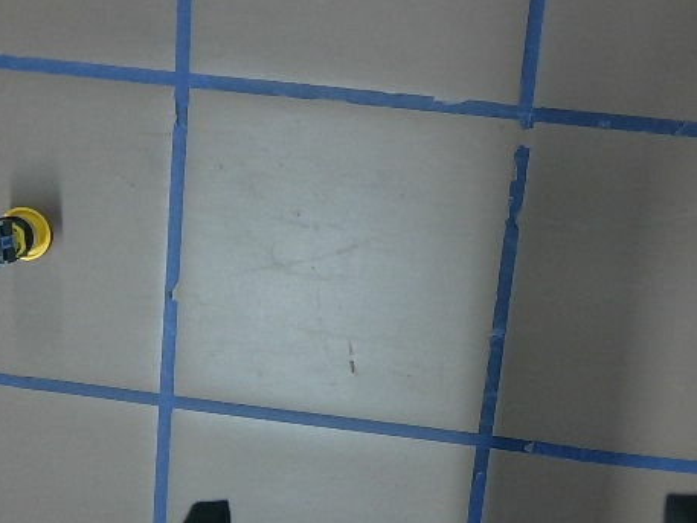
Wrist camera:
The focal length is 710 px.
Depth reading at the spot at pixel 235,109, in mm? 503
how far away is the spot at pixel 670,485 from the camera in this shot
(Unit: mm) 514
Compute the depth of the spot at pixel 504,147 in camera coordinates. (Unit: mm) 482
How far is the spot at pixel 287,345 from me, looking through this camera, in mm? 534
